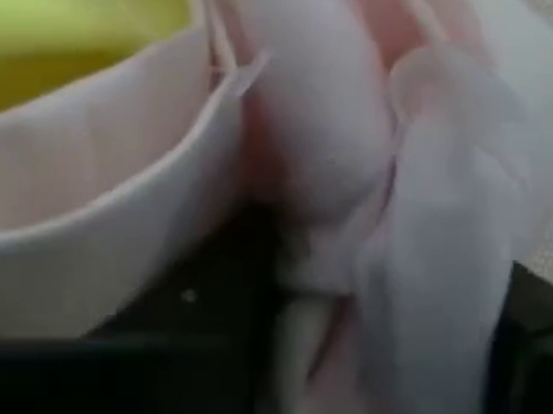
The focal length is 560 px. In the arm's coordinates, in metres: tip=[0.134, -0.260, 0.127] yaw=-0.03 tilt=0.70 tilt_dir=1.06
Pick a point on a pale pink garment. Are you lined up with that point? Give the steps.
Pale pink garment: at (367, 113)
Where the gripper would land if lowered vertically: (344, 227)
Gap right in the picture ≈ -0.007 m, ignoring height (the point only appears right of the landing spot because of the viewpoint)
Gap up in the picture ≈ 0.016 m
Picture right, in the arm's axes = (cos(yaw), sin(yaw)) = (cos(-0.03), sin(-0.03)) = (1.000, -0.030)
Picture up, in the arm's axes = (-sin(yaw), cos(yaw)) = (0.030, 1.000)
Move = gap right * picture right + gap up * picture up = -0.007 * (1.000, -0.030) + 0.016 * (0.030, 1.000) = (-0.007, 0.016) m
Target = tip + move = (0.134, -0.260) + (-0.007, 0.016) = (0.127, -0.244) m
Length of the move = sqrt((-0.007)^2 + 0.016^2) = 0.017 m
Lined up (within 0.02 m)? 0.017 < 0.02, so yes
